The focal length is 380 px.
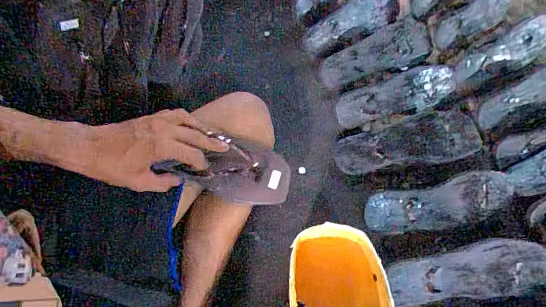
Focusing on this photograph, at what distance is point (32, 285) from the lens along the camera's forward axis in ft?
1.076

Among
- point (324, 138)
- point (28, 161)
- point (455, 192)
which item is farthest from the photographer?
point (324, 138)

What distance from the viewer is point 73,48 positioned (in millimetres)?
546

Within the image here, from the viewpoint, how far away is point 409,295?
1.777 feet

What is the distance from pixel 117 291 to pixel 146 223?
0.082m

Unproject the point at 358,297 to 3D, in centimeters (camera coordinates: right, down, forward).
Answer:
(11.4, 19.1, 50.3)

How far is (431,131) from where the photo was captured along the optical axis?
2.158ft

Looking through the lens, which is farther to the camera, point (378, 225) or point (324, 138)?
point (324, 138)

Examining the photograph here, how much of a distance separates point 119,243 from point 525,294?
1.855 feet

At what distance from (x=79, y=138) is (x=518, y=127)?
68.9cm

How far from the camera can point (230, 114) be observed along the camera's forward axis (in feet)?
1.887

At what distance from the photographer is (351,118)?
66.7 cm

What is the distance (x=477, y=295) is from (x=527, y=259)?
0.090 m

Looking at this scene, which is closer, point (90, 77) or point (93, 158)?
point (93, 158)

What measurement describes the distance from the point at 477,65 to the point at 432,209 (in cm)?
32.1

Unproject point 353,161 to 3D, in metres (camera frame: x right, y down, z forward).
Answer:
(0.137, 0.013, 0.643)

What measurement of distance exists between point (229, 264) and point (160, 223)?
12.6cm

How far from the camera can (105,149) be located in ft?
1.387

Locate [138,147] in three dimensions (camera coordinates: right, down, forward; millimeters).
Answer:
(-153, -6, 430)

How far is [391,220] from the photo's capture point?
1.934 ft

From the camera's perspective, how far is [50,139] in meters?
0.406

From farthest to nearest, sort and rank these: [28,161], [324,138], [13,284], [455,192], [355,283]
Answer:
[324,138] > [455,192] > [355,283] > [28,161] > [13,284]

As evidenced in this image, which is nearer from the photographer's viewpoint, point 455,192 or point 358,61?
point 455,192
